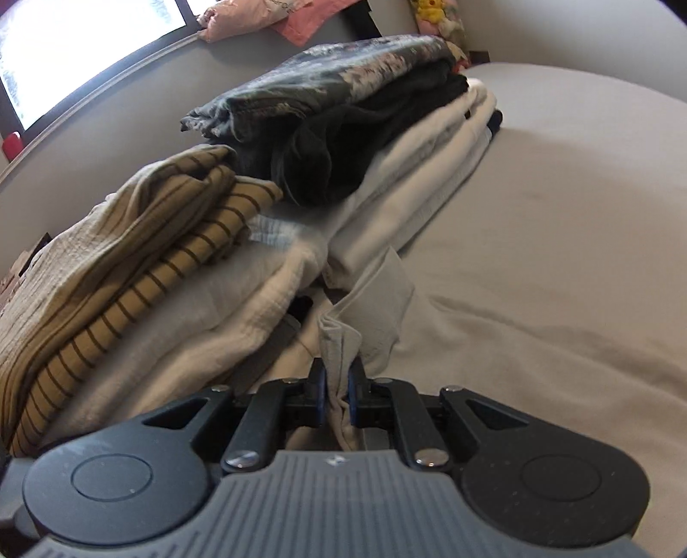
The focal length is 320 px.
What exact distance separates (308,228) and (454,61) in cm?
29.8

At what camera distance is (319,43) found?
1.134 meters

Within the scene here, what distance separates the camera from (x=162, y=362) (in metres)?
0.160

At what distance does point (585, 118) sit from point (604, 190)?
9.62 inches

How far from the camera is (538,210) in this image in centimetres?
26.7

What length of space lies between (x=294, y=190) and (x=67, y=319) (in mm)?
150

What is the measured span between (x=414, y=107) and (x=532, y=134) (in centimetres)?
24.8

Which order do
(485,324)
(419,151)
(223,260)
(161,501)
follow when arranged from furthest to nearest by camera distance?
(419,151) > (485,324) > (223,260) > (161,501)

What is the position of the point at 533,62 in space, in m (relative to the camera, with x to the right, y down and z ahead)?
(1.038, -1.214, 1.144)

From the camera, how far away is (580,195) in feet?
0.849

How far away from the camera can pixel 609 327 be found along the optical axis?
16.9 cm

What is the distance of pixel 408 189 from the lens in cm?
26.5

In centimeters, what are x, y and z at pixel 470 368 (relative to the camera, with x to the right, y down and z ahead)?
(8.8, 5.2, 19.7)

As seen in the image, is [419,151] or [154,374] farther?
[419,151]

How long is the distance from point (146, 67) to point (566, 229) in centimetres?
129.7

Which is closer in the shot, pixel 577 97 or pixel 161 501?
pixel 161 501

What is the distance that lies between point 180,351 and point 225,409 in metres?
0.105

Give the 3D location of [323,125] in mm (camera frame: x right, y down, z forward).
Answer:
(-9, -97, 172)

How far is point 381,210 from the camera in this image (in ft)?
0.829

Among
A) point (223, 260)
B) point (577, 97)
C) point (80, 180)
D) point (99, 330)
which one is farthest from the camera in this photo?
point (80, 180)

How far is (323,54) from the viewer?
343mm

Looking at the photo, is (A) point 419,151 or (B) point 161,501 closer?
(B) point 161,501

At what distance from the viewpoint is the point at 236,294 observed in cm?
18.6
